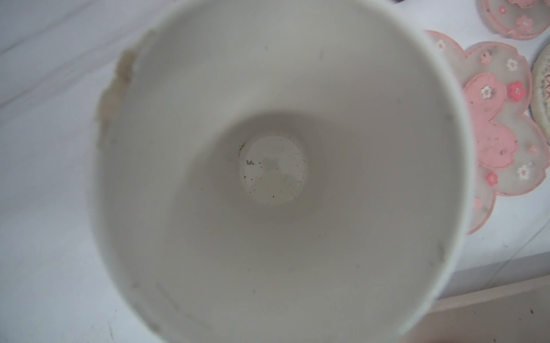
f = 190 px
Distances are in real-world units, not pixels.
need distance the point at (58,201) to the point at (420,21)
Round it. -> 31cm
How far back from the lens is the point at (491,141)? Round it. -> 16cm
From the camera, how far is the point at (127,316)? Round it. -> 14cm
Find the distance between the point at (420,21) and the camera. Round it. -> 16cm
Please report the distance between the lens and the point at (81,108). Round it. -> 14cm
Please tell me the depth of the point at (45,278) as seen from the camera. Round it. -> 14cm
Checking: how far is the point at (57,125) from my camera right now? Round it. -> 14cm
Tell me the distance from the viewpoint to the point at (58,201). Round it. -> 14cm
